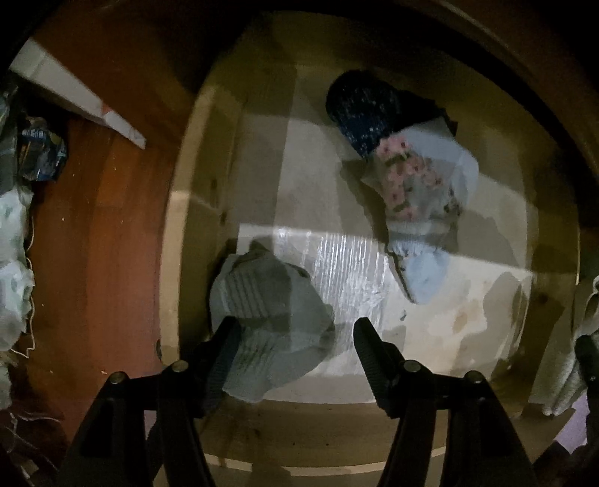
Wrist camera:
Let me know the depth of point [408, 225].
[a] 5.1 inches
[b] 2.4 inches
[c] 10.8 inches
[a]
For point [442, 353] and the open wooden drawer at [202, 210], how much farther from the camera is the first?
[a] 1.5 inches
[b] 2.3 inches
[b]
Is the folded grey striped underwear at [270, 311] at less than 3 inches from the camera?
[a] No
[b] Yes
[a]
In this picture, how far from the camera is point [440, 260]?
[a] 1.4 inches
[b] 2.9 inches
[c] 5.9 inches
[c]
